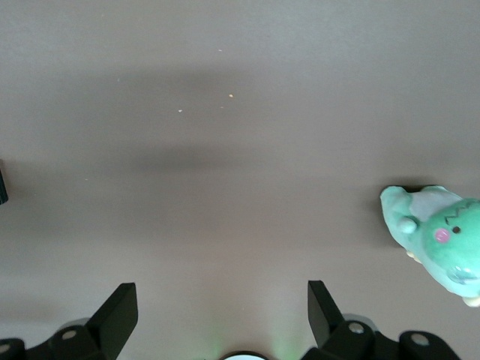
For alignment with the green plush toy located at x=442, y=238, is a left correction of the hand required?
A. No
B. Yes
A. No
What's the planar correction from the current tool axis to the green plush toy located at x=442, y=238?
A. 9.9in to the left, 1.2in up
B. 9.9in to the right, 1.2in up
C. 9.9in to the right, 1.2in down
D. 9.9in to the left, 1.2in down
C. 9.9in to the right, 1.2in down
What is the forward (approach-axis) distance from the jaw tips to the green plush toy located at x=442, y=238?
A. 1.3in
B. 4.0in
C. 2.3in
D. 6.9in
D. 6.9in
